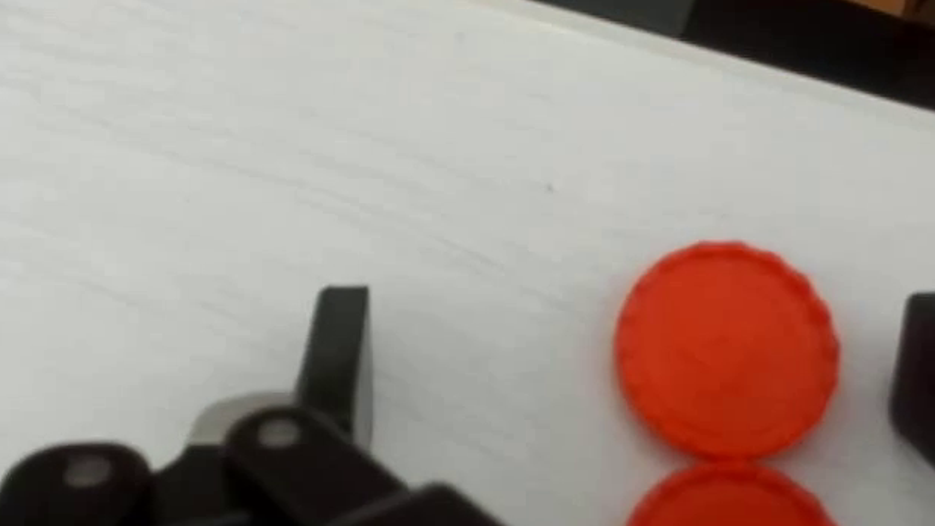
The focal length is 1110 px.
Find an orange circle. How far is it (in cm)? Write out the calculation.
Location: (725, 332)
Edge pixels: (616, 350), (838, 350)
Size in the image = 838 − 616 = 222 px
Real size ≈ 3.1 cm
Distance = focal length × real size ÷ size in the image = 1110 × 3.1 ÷ 222 = 15.5 cm
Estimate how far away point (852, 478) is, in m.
0.154
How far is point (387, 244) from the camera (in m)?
0.168
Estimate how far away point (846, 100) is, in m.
0.175
